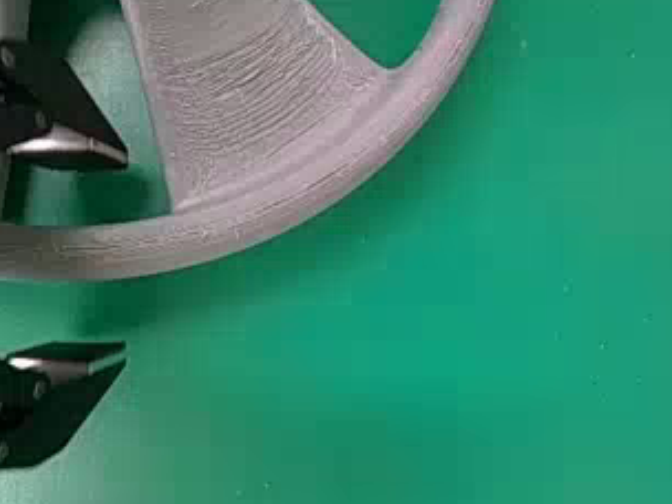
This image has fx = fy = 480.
- distance camera to the surface at 239,379 (inches): 7
- closest between the surface at 151,195 and the surface at 560,357: surface at 151,195
- camera depth of the surface at 525,233 (inches): 9
